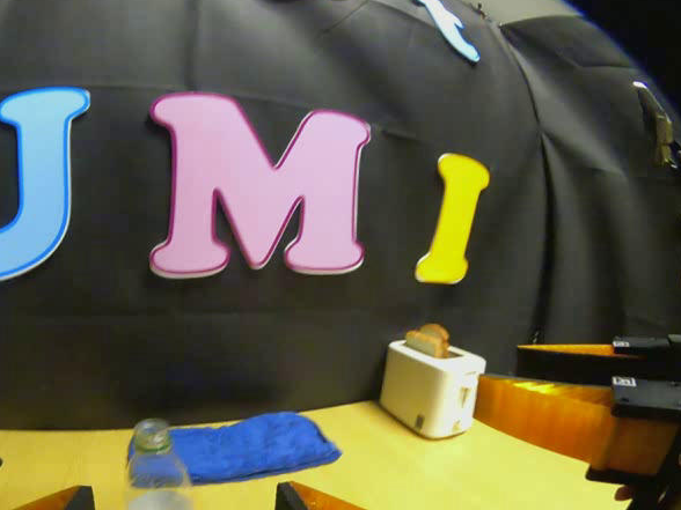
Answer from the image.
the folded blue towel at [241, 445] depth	49 centimeters.
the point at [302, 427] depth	57 centimeters.
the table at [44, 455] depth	35 centimeters.
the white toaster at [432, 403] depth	61 centimeters.
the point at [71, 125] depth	37 centimeters.
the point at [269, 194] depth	53 centimeters.
